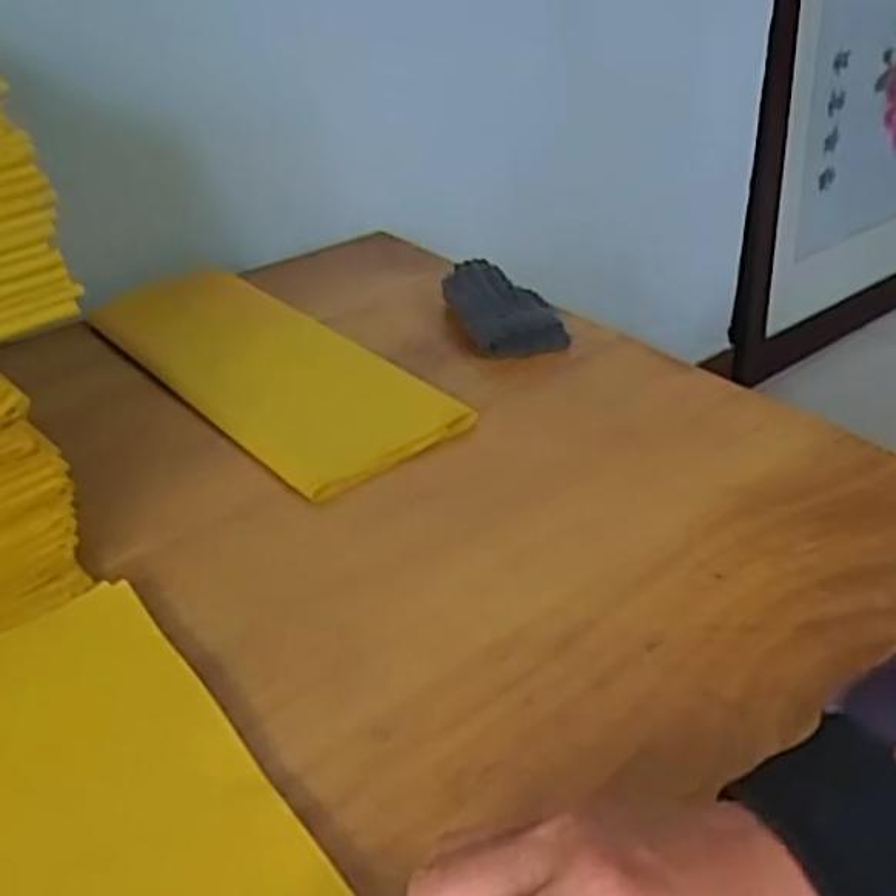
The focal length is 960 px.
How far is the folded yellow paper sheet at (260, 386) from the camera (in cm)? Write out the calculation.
Edge pixels: (92, 315), (473, 421)
True span ≈ 27.4 cm
Span in the image = sqrt((473 - 92)^2 + (421 - 315)^2) = 395 px
Depth = focal length * true span / span in the image = 960 * 27.4 / 395 = 66.6 cm
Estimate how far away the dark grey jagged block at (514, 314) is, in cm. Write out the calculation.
Edge pixels: (455, 264), (564, 349)
True span ≈ 10.0 cm
Span in the image = sqrt((564 - 455)^2 + (349 - 264)^2) = 138 px
Depth = focal length * true span / span in the image = 960 * 10.0 / 138 = 69.6 cm
